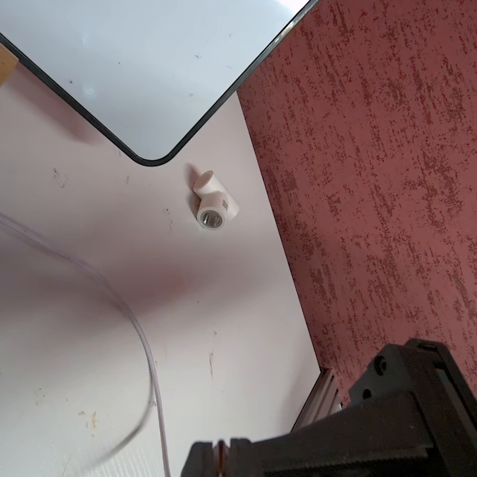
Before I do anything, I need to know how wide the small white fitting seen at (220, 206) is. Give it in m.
about 0.065 metres
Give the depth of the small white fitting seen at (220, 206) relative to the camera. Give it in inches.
about 16.8 inches
